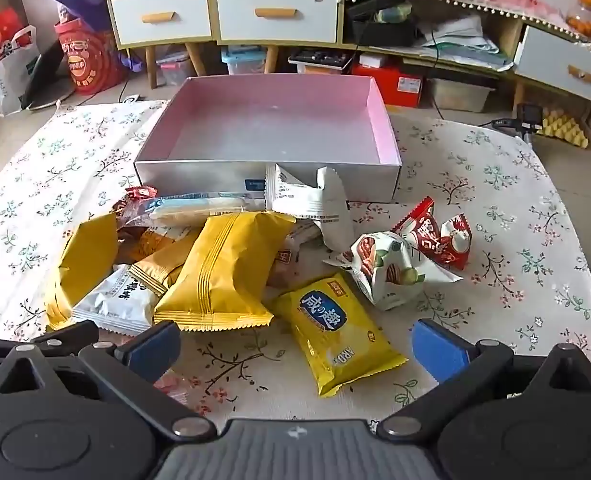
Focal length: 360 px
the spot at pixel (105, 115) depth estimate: 46.9 cm.
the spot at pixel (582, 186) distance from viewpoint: 85.1 cm.
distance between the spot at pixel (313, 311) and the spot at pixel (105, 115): 45.0 cm.
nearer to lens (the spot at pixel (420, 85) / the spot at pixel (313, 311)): The spot at pixel (313, 311).
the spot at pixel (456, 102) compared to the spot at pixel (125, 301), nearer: The spot at pixel (125, 301).
